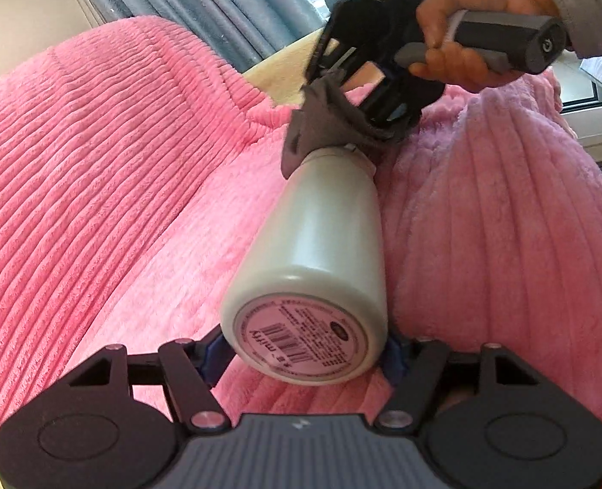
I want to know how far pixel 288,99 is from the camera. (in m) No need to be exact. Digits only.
0.62

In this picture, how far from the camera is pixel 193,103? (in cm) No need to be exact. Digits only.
56

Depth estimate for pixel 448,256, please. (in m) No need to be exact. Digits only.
0.15

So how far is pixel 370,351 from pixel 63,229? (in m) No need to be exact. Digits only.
0.43

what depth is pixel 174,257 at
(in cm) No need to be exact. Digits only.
39

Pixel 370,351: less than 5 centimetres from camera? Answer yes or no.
no

